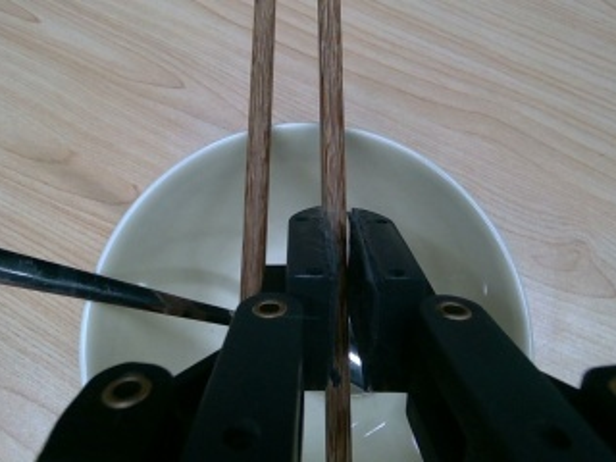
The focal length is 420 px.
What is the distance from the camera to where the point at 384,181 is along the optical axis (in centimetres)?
13.9

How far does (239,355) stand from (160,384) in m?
0.012

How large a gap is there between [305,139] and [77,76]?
16.9 cm

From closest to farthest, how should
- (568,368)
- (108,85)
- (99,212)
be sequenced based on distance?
(568,368), (99,212), (108,85)

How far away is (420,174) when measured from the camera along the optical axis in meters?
0.130

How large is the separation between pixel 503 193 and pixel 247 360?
17.6 cm

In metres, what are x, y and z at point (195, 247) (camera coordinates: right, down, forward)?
(-0.039, 0.006, 0.145)

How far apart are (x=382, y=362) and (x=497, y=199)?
146 mm

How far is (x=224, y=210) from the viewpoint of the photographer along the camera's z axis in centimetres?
14.5

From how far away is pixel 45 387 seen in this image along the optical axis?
6.74 inches

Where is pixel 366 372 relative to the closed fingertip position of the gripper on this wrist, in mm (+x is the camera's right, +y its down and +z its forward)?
(4, 20, -28)

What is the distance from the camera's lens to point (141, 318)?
0.422 feet

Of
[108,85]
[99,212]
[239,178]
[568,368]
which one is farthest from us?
[108,85]

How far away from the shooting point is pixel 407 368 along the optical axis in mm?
81

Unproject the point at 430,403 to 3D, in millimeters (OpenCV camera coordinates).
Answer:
(21, 29, 71)

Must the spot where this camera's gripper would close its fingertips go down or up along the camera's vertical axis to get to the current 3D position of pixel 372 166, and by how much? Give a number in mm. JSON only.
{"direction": "up", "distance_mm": 30}

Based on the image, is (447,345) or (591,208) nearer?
(447,345)

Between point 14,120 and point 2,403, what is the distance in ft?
0.454

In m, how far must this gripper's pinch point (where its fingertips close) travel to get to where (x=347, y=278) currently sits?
0.011

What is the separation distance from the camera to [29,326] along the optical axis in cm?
17.9

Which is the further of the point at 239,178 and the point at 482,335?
the point at 239,178

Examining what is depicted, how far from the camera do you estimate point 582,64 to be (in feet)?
0.737

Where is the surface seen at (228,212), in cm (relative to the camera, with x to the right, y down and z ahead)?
(-2.8, -0.6, 14.7)

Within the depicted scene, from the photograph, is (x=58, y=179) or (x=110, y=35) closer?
(x=58, y=179)

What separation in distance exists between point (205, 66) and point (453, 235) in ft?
0.538

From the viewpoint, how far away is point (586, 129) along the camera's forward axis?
0.694ft

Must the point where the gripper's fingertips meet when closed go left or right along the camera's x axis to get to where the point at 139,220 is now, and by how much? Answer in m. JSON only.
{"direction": "left", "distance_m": 0.058}
